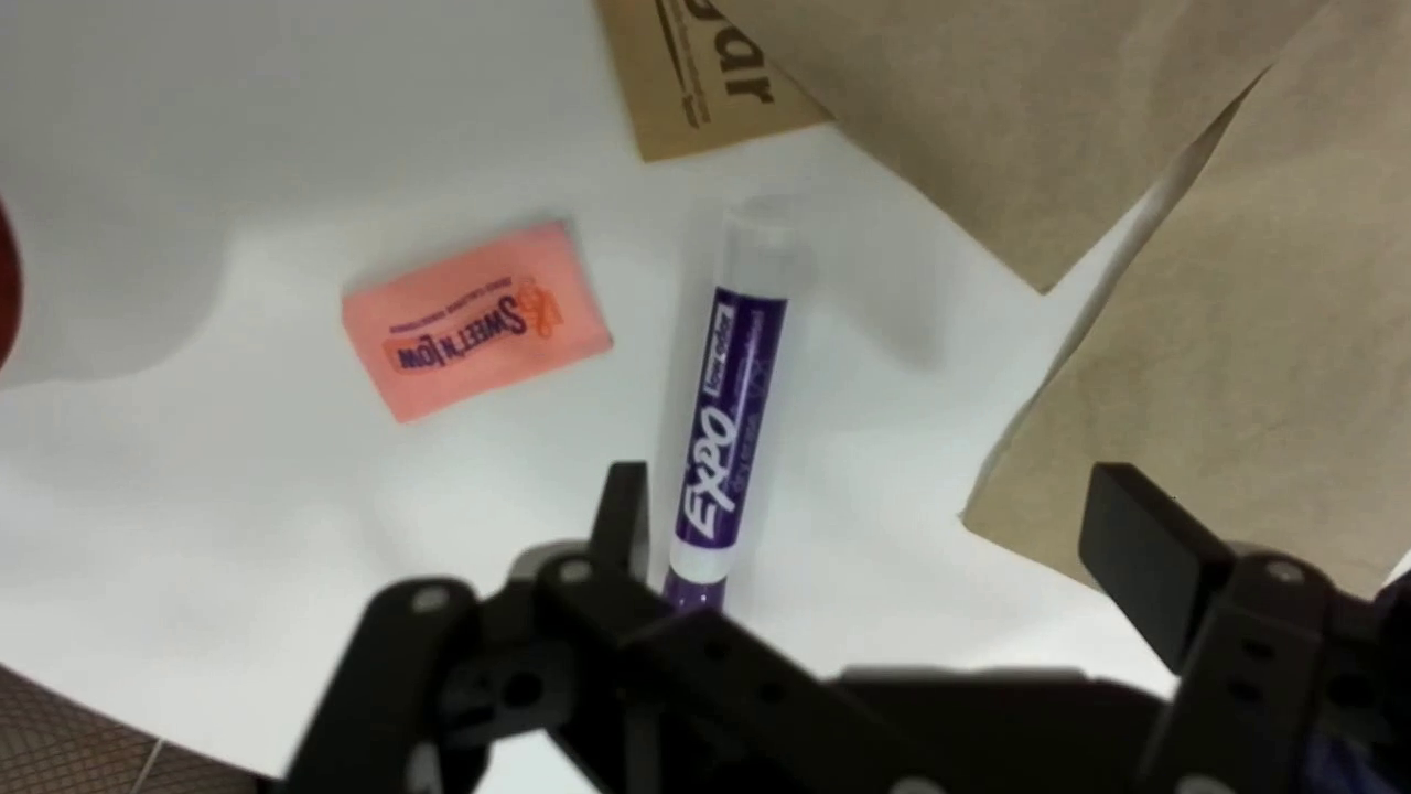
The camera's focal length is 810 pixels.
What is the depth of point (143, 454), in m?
0.214
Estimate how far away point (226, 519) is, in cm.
22.0
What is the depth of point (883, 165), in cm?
18.8
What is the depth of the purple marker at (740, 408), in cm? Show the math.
Real size ≈ 1.6 cm
Opposite edges: (697, 401), (764, 412)
Size in pixels = √((764 − 697)² + (412 − 401)²) = 68 px
Depth = focal length × real size ÷ size in pixels = 810 × 1.6 ÷ 68 = 19.1 cm
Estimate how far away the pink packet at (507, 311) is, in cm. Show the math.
Real size ≈ 6.0 cm
Opposite edges: (365, 365), (585, 282)
Size in pixels = √((585 − 365)² + (365 − 282)²) = 235 px
Depth = focal length × real size ÷ size in pixels = 810 × 6.0 ÷ 235 = 20.7 cm
